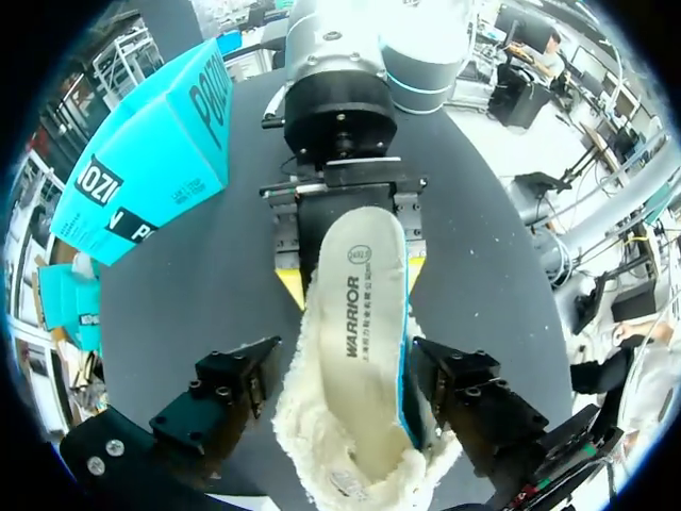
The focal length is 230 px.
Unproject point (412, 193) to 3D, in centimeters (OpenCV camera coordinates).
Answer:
(5.2, -5.3, 16.5)

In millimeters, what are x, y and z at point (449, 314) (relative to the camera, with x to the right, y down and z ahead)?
(97, 50, 191)

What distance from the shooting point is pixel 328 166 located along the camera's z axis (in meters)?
0.157

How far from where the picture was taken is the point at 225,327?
0.193m

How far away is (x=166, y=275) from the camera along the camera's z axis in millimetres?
214

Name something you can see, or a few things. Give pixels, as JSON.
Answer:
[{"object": "shoebox", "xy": [150, 160]}, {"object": "insole", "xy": [356, 320]}]

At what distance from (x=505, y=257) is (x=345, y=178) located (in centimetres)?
19.6

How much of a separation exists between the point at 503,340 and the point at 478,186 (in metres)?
0.187

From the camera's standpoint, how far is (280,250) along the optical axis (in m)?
0.171

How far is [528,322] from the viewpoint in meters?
0.182

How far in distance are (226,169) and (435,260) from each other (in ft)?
0.923

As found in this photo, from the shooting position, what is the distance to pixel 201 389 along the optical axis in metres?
0.056

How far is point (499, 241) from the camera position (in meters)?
0.215

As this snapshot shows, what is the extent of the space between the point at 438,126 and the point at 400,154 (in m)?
0.109

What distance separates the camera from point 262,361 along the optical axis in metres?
0.077

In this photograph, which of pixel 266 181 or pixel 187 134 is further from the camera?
pixel 266 181

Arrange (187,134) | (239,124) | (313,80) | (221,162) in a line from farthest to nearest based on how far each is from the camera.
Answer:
1. (239,124)
2. (221,162)
3. (187,134)
4. (313,80)

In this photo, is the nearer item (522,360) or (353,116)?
(353,116)
